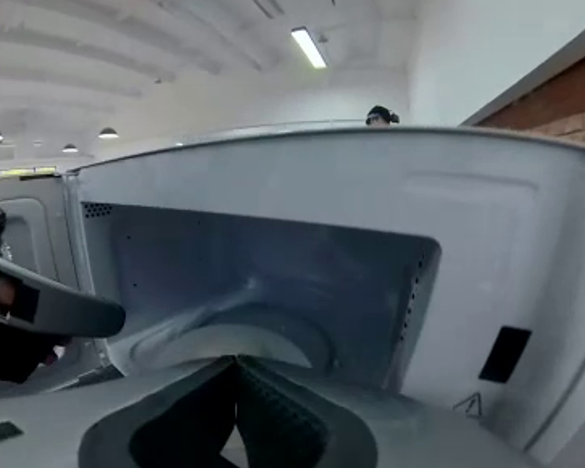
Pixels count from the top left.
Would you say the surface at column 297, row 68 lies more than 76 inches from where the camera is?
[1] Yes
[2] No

1

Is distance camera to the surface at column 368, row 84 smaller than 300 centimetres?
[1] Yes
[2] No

2

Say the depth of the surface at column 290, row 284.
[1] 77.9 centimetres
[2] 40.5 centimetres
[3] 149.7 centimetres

2

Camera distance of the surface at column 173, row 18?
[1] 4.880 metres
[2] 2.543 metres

2

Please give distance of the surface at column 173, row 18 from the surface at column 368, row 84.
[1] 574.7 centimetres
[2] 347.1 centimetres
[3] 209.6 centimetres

2

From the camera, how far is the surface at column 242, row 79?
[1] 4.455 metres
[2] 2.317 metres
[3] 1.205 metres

1

